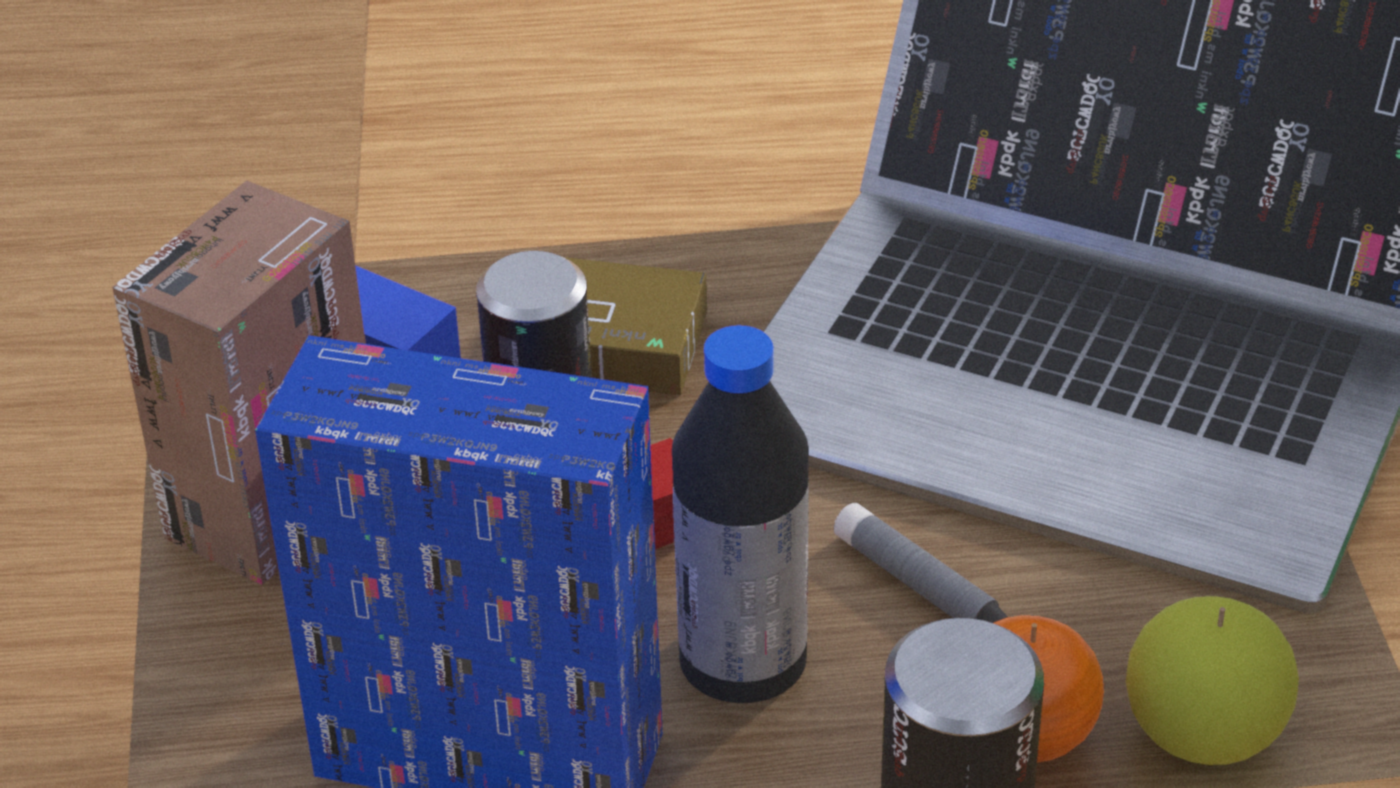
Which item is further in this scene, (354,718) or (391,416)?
(354,718)

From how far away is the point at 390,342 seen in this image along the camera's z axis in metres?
1.374

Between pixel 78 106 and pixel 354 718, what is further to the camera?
pixel 78 106

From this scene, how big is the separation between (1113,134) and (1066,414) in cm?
18.5

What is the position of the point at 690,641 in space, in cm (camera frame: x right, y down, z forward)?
(-0.4, 11.6, 126.2)

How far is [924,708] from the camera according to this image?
3.618ft

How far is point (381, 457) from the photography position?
109.4 cm

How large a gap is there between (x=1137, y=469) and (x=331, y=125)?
1504 mm

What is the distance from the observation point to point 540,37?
5.592 feet

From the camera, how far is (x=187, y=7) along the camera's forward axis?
113.77 inches

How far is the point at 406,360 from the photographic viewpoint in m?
1.133

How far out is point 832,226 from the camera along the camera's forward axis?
5.084ft

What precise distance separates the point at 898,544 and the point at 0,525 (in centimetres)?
118.3

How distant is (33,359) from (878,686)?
1369 millimetres

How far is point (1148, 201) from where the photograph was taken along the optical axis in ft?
4.905

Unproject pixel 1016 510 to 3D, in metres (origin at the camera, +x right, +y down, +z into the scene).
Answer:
(0.158, 0.058, 1.350)

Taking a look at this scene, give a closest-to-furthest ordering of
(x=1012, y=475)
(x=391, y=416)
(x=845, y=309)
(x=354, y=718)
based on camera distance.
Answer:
(x=391, y=416), (x=354, y=718), (x=1012, y=475), (x=845, y=309)

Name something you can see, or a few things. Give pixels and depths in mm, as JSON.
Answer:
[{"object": "box", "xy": [643, 322], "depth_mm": 1442}]
